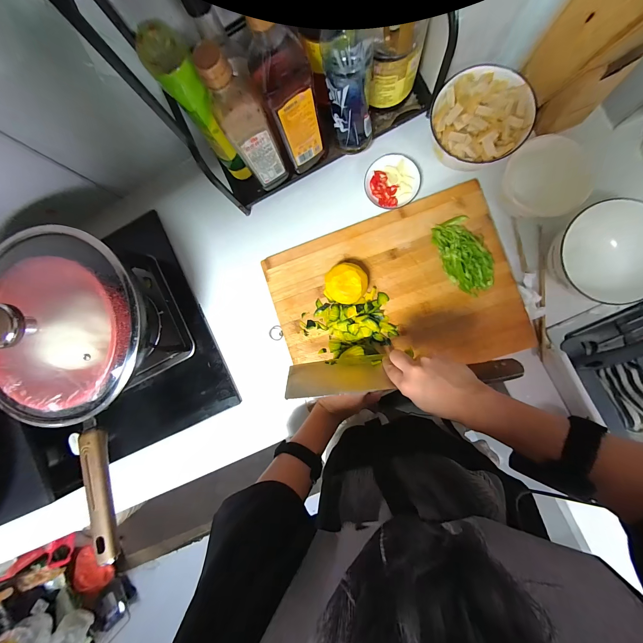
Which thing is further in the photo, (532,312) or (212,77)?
(532,312)

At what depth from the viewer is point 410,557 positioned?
0.219 meters

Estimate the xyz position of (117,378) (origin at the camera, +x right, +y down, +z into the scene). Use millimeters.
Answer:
(-308, 87, 409)

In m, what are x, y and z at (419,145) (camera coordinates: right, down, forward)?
(0.182, -0.326, 0.501)

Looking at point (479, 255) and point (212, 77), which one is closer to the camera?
point (212, 77)

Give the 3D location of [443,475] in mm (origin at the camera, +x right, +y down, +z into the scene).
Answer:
(163, 207, 363)

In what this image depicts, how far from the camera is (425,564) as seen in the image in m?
0.211

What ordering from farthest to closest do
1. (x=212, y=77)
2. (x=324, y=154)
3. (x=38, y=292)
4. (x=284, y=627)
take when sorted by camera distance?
(x=324, y=154)
(x=38, y=292)
(x=212, y=77)
(x=284, y=627)

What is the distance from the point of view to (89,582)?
3.870 ft

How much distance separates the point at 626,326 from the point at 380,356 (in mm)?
504

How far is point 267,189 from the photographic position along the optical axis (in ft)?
1.669

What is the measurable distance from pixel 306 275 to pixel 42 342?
1.400 ft

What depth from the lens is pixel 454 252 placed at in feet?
1.500

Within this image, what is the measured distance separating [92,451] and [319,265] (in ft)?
1.509

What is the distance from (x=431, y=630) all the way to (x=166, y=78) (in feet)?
1.917

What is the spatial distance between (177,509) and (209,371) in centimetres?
146.9

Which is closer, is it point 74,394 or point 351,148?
point 74,394

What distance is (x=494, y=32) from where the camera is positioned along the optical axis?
16.37 inches

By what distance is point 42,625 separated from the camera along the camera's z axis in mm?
984

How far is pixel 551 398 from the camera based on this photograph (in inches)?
18.78

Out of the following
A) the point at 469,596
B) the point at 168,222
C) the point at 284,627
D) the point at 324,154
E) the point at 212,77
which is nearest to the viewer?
the point at 469,596

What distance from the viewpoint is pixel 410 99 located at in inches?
19.06

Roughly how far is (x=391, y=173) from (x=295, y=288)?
0.896 ft
